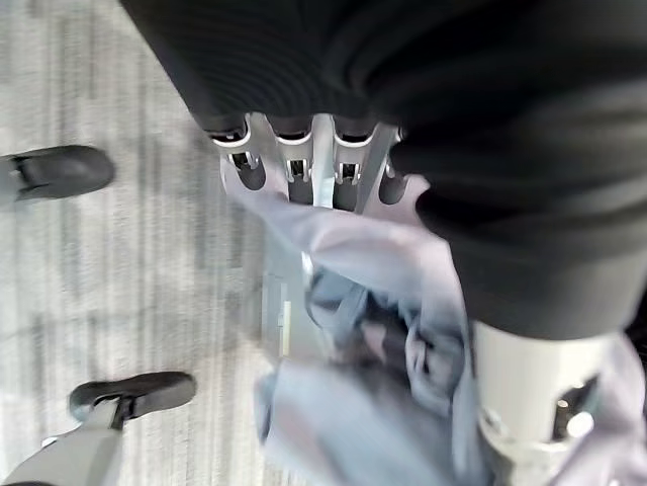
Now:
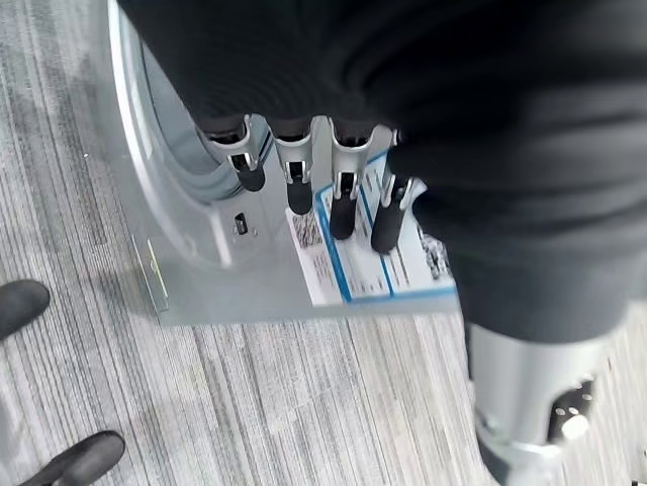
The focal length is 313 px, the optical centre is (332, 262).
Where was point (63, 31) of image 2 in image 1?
hidden
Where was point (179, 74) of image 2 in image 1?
on the gripper
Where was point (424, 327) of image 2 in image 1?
hidden
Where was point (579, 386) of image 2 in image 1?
on the gripper
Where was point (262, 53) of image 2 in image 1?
on the gripper
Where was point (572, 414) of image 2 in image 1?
on the gripper
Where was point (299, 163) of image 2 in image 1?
on the gripper
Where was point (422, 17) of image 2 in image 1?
on the gripper
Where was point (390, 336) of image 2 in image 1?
hidden
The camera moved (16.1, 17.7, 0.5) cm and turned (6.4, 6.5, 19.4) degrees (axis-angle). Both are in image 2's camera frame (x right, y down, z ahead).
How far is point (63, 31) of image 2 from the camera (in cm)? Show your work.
Match in image 1: hidden, so can't triangulate
Depth by eye ≈ 53.1 cm
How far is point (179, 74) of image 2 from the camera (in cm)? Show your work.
Match in image 1: it moves with the camera, so can't triangulate
Depth by eye ≈ 7.2 cm
